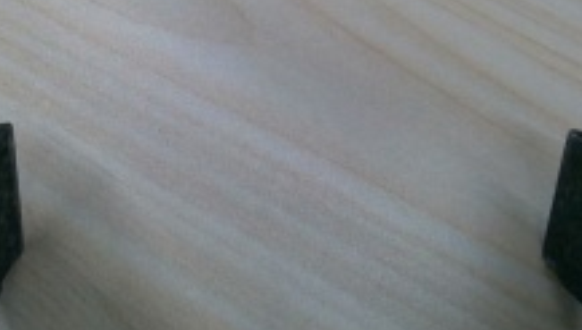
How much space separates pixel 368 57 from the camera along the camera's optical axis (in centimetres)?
11.9

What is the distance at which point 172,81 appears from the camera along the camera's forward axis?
0.112m

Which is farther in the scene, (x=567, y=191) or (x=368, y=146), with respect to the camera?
(x=368, y=146)

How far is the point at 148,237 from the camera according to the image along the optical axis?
10.0 cm

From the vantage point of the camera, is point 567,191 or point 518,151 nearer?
point 567,191

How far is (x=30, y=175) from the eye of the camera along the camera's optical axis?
0.335 feet

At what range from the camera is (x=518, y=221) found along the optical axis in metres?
0.109

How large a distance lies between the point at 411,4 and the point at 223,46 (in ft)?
0.136

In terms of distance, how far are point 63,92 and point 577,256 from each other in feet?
0.296

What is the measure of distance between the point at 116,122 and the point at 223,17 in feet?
0.104

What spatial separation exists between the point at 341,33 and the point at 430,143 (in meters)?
0.029

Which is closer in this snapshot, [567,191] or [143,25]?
[567,191]

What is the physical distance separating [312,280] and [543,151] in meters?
0.050

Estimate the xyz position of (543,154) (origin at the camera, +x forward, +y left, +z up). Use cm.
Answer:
(11.4, -4.6, 0.2)

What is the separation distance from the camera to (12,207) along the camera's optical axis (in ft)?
0.264

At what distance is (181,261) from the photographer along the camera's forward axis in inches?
3.92

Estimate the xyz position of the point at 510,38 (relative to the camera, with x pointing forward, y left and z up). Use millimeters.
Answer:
(124, -45, 26)

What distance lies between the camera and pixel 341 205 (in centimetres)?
10.6

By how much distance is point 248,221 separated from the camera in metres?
0.103

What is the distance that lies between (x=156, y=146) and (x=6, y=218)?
1.32 inches

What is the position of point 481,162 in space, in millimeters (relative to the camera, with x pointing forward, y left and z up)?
(112, -35, 1)
